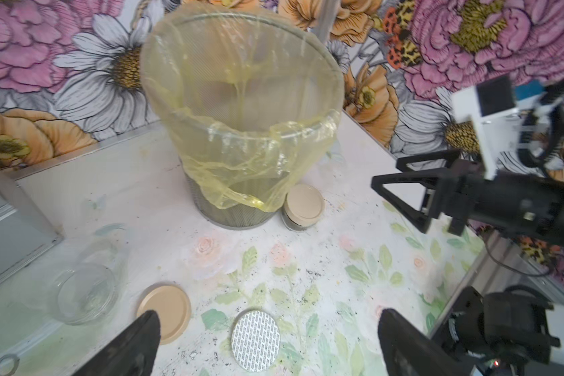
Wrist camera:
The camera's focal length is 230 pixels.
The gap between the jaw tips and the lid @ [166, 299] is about 35.0 cm.
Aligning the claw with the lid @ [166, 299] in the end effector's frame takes 17.6 cm left and 22.6 cm down.
